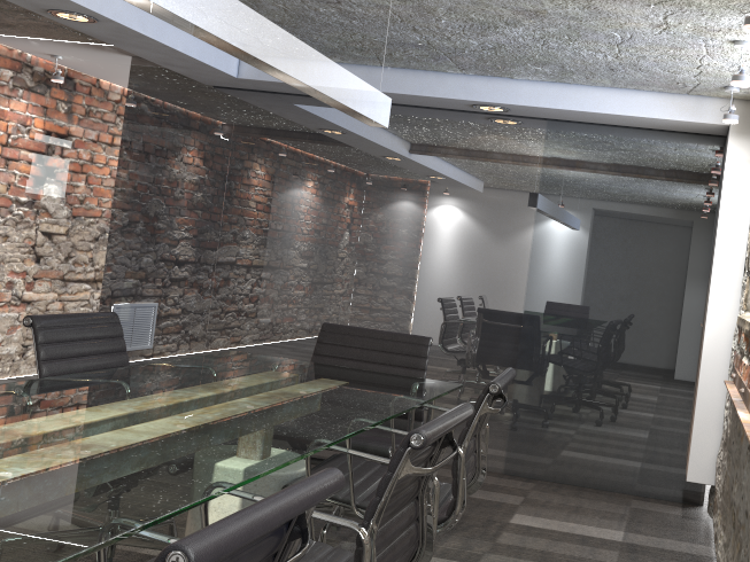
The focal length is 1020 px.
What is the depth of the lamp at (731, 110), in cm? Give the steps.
Edges: (735, 87), (728, 125)
Physical size ≈ 18.5 cm
Size in the image = sqrt((735 - 728)^2 + (125 - 87)^2) = 39 px
Depth = focal length * physical size / size in the image = 1020 * 18.5 / 39 = 483.8 cm
